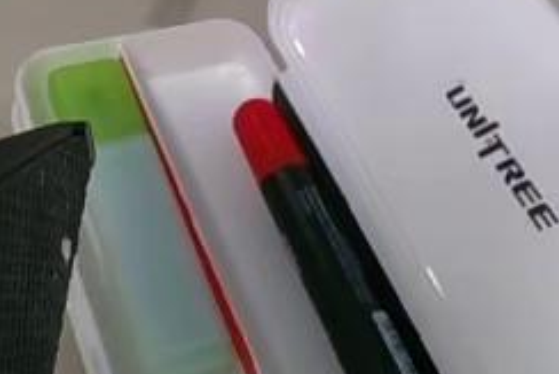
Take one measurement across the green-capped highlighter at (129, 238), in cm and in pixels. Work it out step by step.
Physical size ≈ 2.5 cm
Edges: (100, 248), (184, 222)
Size in the image = sqrt((184 - 100)^2 + (248 - 222)^2) = 88 px
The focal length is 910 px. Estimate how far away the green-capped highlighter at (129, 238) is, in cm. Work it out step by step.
Depth = focal length * physical size / size in the image = 910 * 2.5 / 88 = 25.9 cm
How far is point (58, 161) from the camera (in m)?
0.091
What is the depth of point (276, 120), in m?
0.296
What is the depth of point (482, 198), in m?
0.265
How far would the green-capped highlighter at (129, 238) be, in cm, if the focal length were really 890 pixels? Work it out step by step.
Depth = focal length * physical size / size in the image = 890 * 2.5 / 88 = 25.3 cm
